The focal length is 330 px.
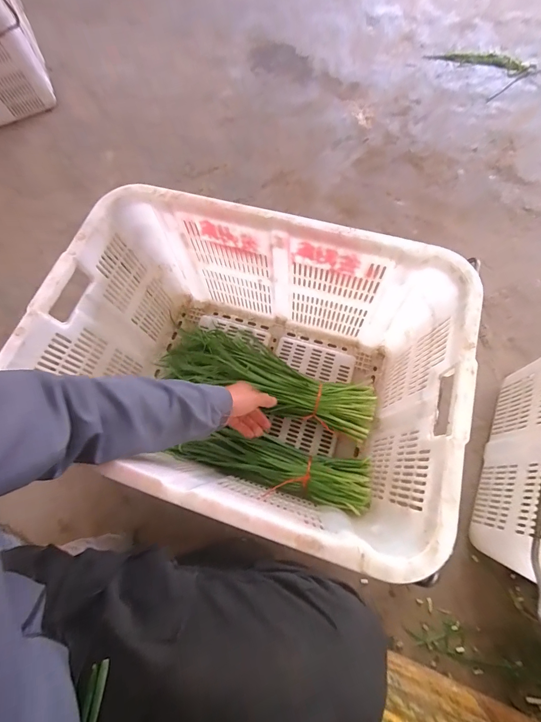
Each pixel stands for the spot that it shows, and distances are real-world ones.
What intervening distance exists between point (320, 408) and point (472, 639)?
51.7cm

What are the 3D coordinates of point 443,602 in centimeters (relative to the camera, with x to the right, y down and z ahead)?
(34.7, 47.9, 69.8)

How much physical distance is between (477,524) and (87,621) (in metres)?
0.681

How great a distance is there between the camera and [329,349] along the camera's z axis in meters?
0.860

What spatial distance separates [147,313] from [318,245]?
0.445 metres

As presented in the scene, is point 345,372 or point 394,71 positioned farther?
point 394,71

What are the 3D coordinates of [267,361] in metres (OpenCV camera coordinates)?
(-0.006, -0.002, 0.775)

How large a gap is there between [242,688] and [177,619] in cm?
8.5

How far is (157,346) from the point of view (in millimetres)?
852

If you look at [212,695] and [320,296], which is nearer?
[212,695]

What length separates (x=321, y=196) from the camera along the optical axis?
3.423 ft

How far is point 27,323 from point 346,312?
609 millimetres

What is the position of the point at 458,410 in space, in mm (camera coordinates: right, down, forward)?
(254, 64, 454)

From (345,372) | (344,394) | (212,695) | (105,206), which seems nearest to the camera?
(212,695)

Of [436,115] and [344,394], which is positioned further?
[436,115]

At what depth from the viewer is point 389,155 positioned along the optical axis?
109.9cm

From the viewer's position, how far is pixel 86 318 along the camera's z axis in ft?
2.024

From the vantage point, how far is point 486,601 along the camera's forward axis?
69.9cm

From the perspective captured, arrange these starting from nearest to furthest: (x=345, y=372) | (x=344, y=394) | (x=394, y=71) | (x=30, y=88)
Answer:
1. (x=344, y=394)
2. (x=345, y=372)
3. (x=30, y=88)
4. (x=394, y=71)

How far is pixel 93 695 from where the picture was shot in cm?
33.0

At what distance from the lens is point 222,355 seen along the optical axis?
77.7cm

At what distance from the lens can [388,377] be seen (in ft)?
2.637

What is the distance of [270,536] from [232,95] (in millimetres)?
1377
